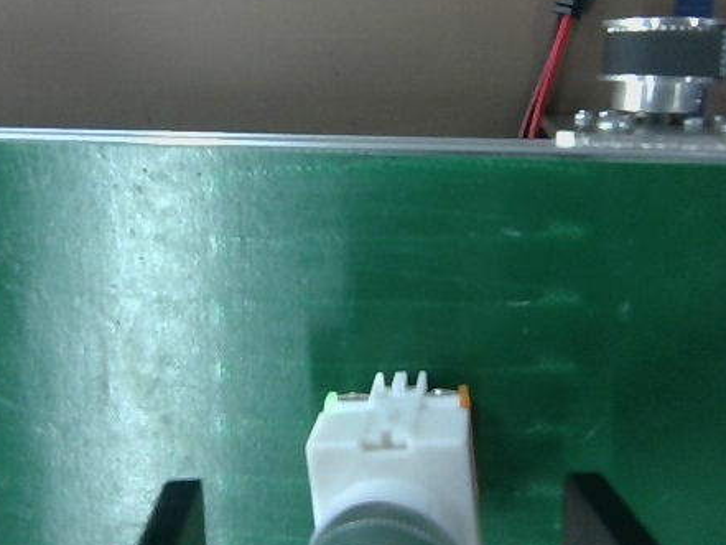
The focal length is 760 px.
Checking pixel (106, 211) against pixel (348, 22), the one with less depth is pixel (106, 211).
The distance between the camera and the button @ (389, 463) comes out to 0.160 m.
In camera coordinates, pixel (660, 203) has a depth of 0.158 m.
The picture puts pixel (186, 122) at a depth of 0.236 m.
Relative to the camera, pixel (623, 198) sits at a depth of 0.159 m.
